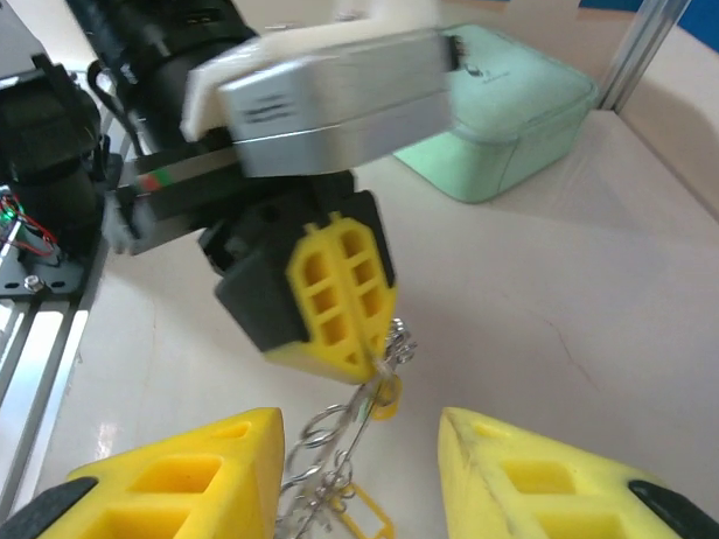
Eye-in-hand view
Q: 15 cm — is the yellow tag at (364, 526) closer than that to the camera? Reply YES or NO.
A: NO
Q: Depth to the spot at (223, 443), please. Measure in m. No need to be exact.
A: Around 0.07 m.
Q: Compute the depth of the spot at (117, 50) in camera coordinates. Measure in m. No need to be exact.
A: Maybe 0.16 m.
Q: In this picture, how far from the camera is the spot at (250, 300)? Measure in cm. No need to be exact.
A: Close to 16 cm.
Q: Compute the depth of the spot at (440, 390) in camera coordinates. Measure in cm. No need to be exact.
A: Maybe 37 cm.
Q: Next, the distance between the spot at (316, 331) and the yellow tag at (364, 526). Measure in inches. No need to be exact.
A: roughly 8 in
